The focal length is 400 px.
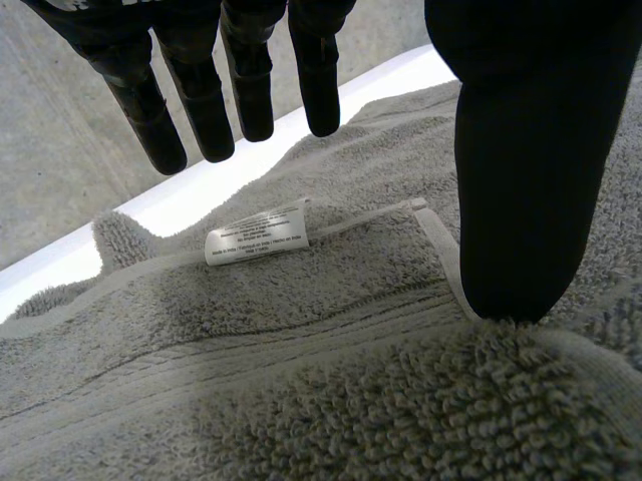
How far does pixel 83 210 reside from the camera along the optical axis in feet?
1.887

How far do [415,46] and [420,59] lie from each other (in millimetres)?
152

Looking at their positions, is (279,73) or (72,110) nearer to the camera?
(72,110)

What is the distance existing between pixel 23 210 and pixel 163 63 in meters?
0.294

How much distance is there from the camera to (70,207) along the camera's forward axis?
566 mm

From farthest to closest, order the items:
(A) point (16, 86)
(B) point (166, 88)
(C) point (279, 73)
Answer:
(C) point (279, 73) → (B) point (166, 88) → (A) point (16, 86)

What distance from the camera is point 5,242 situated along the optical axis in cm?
52.9

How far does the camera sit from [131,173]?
606 mm

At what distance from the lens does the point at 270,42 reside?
0.701 metres

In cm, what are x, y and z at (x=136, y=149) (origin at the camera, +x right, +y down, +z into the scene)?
(-28.5, -14.5, 60.4)

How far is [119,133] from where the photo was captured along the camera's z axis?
1.927ft

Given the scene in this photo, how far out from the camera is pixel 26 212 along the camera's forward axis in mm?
537

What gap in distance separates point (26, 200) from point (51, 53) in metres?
0.202

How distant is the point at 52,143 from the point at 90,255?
0.642 feet

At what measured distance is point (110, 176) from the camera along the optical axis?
589 millimetres

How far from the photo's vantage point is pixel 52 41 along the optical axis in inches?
20.64

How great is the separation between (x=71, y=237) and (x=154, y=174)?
0.154 m

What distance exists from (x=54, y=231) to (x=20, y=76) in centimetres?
20.8

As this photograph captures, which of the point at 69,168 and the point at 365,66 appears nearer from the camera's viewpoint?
the point at 69,168

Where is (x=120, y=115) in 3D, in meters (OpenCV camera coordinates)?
(-0.301, -0.192, 0.585)

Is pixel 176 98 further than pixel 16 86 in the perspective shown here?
Yes

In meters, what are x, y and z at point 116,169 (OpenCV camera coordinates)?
(-0.310, -0.112, 0.592)

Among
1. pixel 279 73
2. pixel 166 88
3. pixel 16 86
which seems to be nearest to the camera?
pixel 16 86
